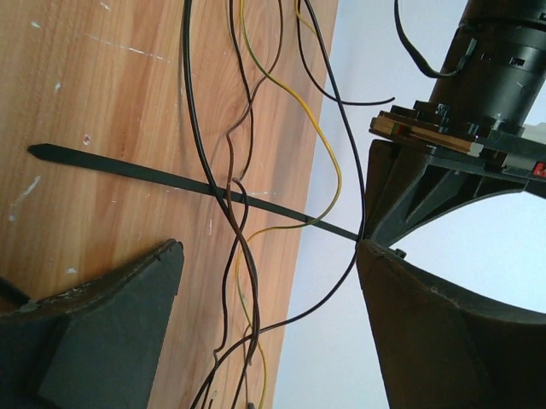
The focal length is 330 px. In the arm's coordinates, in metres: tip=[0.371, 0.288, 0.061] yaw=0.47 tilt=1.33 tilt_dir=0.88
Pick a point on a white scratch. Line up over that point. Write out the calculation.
White scratch: pixel (26, 193)
Spot straight below the gripper: (177, 233)
Error right in the image ≈ -0.062 m
Error up in the image ≈ 0.050 m
Image right, in the arm's axes = (cos(yaw), sin(yaw)) = (cos(0.47), sin(0.47)) = (0.892, 0.453)
Image up, in the arm's axes = (-sin(yaw), cos(yaw)) = (-0.453, 0.892)
Move = error right * image right + error up * image up = -0.062 * (0.892, 0.453) + 0.050 * (-0.453, 0.892) = (-0.078, 0.017) m
New position = tip + move = (0.371, 0.288) + (-0.078, 0.017) = (0.293, 0.305) m
Length of the move = sqrt((-0.078)^2 + 0.017^2) = 0.080 m
Lined up before moving (within 0.02 m)? 0.080 >= 0.02, so no
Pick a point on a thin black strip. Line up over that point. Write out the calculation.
Thin black strip: pixel (55, 153)
Spot straight below the gripper: (177, 233)
Error right in the image ≈ -0.052 m
Error up in the image ≈ 0.057 m
Image right, in the arm's axes = (cos(yaw), sin(yaw)) = (cos(0.47), sin(0.47)) = (0.892, 0.453)
Image up, in the arm's axes = (-sin(yaw), cos(yaw)) = (-0.453, 0.892)
Move = error right * image right + error up * image up = -0.052 * (0.892, 0.453) + 0.057 * (-0.453, 0.892) = (-0.072, 0.027) m
New position = tip + move = (0.371, 0.288) + (-0.072, 0.027) = (0.299, 0.315) m
Length of the move = sqrt((-0.072)^2 + 0.027^2) = 0.077 m
Lined up before moving (within 0.02 m)? 0.077 >= 0.02, so no
